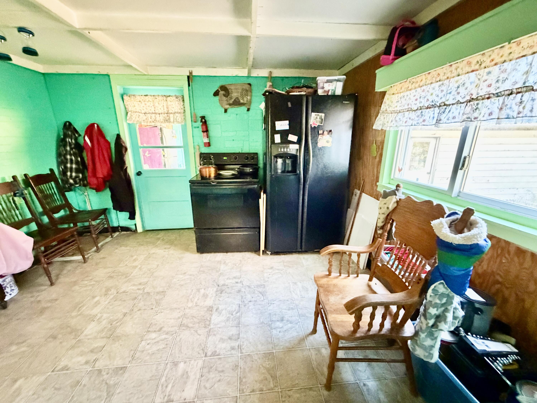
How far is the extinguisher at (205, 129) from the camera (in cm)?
287.1
